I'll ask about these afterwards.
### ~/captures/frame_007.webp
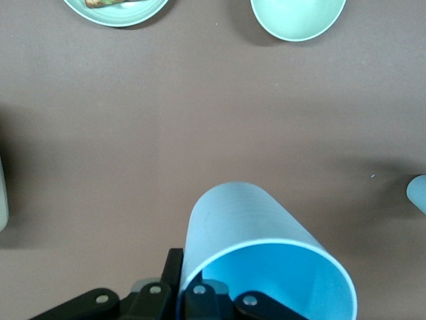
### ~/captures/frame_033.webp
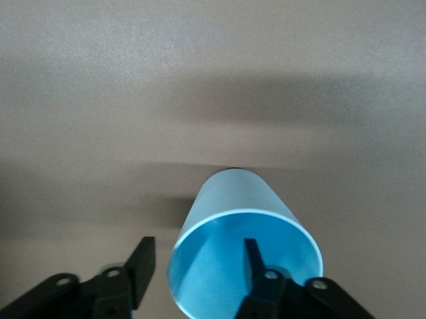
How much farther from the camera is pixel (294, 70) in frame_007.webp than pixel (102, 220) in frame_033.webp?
289 mm
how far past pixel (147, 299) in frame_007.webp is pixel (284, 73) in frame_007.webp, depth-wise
391 mm
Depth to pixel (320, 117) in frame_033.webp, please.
184 mm
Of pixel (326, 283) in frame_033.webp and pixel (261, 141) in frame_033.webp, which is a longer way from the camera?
pixel (261, 141) in frame_033.webp
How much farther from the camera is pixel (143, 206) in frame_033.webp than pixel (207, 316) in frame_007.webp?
111 mm
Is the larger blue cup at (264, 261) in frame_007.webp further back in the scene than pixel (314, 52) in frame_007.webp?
no
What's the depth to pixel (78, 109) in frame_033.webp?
182 mm
